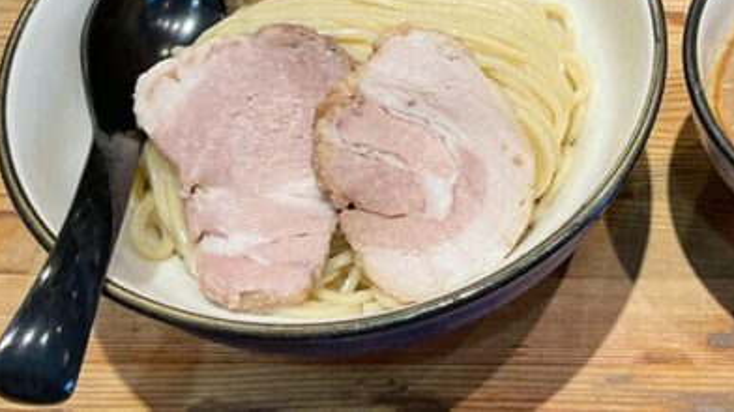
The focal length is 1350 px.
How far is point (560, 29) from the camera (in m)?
0.52
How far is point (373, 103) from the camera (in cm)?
44.6
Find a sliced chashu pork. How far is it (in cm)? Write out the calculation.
Position in the image: (248, 160)
Edge pixels: (236, 40), (263, 306)
Size in pixels = sqrt((263 - 236)^2 + (306 - 40)^2) = 267 px
Actual size: about 8.9 cm
Depth = focal length * actual size / size in pixels = 1350 * 8.9 / 267 = 45.0 cm
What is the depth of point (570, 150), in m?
0.48
